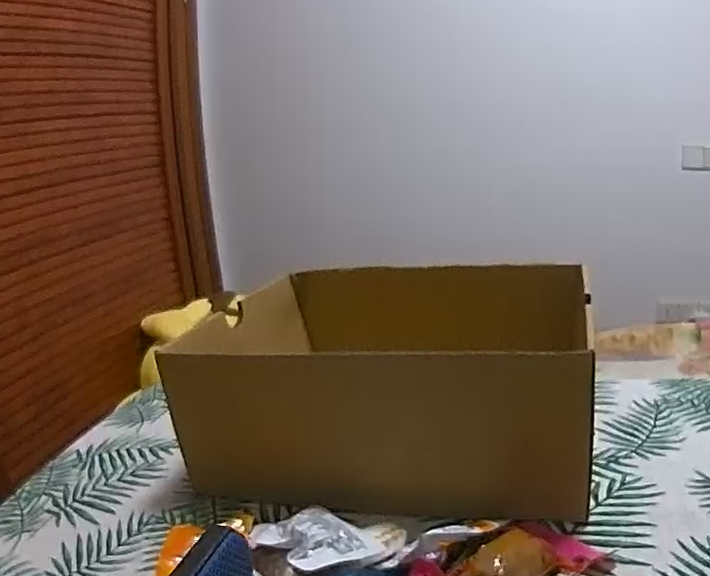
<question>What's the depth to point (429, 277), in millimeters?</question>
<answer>about 569 millimeters</answer>
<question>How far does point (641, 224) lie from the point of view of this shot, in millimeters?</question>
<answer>about 1953 millimeters</answer>
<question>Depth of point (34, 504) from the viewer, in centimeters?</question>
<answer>about 45.1 centimeters</answer>
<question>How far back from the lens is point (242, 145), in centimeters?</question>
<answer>about 236.6 centimeters</answer>
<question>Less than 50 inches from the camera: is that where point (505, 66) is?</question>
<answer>no</answer>
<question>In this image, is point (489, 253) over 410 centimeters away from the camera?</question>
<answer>no</answer>
